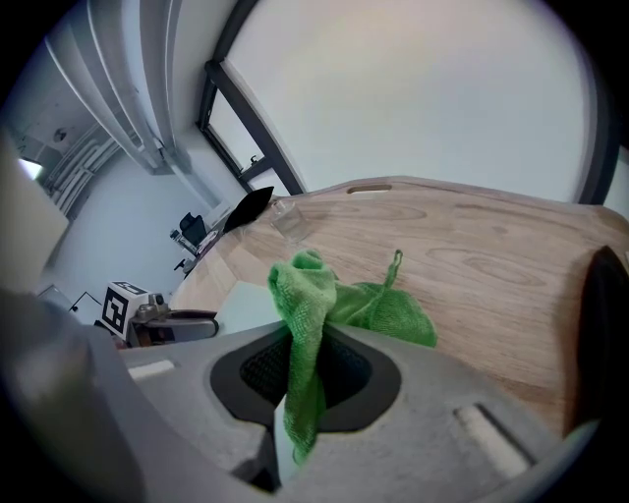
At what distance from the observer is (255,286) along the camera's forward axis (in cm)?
20.5

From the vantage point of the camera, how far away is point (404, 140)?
46.5 cm

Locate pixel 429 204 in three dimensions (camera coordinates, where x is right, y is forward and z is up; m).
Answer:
(0.203, 0.212, 0.077)

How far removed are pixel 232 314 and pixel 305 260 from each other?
149 millimetres

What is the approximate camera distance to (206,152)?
1.320 metres

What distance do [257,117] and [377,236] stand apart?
115.1cm

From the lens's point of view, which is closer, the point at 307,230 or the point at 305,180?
the point at 307,230

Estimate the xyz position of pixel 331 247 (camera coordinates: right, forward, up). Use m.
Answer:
(0.035, 0.266, 0.004)

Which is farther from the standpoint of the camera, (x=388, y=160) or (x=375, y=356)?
(x=388, y=160)

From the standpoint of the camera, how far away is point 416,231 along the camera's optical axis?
0.196m

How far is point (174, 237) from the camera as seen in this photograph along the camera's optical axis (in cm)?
82.6

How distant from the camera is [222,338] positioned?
63 mm

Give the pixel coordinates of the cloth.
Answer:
(324, 306)

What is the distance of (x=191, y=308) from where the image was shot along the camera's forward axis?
394mm

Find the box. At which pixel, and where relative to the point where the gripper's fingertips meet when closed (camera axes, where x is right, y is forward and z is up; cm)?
(237, 300), offset (-10.4, 9.4, -2.2)

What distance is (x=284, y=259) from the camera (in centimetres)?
31.2

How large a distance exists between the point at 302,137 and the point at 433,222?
0.902m

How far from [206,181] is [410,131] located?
7.803ft

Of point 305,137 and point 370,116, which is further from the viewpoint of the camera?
point 305,137
